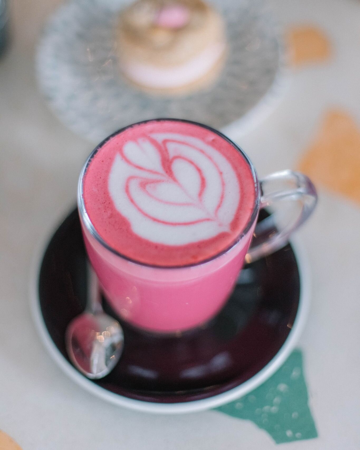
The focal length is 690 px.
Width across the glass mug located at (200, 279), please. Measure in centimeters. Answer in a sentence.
The glass mug located at (200, 279) is approximately 10.1 cm in width.
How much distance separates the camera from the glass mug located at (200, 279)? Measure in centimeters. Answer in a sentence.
The glass mug located at (200, 279) sits 31.8 cm from the camera.
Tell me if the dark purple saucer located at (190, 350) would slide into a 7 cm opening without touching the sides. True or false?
false
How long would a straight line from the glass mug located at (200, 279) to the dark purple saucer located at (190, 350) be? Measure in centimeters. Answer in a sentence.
The glass mug located at (200, 279) and the dark purple saucer located at (190, 350) are 5.5 cm apart.
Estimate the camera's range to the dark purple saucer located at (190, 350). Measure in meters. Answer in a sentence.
The distance from the camera to the dark purple saucer located at (190, 350) is 0.356 m.
